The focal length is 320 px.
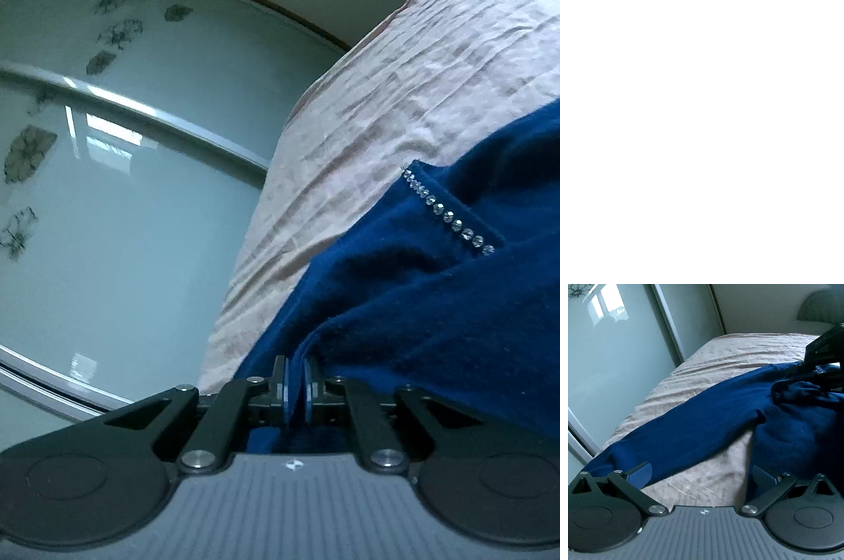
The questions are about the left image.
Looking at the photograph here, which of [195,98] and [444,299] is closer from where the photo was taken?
[444,299]

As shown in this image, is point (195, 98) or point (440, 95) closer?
point (440, 95)

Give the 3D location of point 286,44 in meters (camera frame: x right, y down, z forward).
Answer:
(0.015, -0.879, 0.967)

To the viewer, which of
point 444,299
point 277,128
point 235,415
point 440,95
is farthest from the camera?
point 277,128

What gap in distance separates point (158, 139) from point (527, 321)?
2.935 feet

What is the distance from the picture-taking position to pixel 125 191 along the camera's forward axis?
0.721 meters

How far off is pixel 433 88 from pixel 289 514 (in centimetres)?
25.6

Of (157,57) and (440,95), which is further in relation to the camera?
(157,57)

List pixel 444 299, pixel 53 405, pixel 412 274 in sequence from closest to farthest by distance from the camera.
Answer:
pixel 444 299 → pixel 412 274 → pixel 53 405

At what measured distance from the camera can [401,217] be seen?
0.150m

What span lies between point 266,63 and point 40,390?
46.07 inches

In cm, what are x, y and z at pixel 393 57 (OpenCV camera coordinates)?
(11.9, -24.2, 27.1)

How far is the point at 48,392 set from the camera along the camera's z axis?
573 millimetres

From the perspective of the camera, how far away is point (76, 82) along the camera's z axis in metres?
0.648

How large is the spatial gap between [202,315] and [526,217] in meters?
0.735

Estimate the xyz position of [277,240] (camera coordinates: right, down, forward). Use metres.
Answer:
(-0.003, -0.045, 0.363)

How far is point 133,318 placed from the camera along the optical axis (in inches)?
27.34

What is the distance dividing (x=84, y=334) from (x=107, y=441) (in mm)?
725

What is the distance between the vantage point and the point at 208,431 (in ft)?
0.212

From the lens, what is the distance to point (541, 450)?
44 millimetres

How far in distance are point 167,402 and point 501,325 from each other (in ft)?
0.333

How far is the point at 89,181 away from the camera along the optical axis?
0.685 metres

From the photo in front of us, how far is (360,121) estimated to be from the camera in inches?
11.15
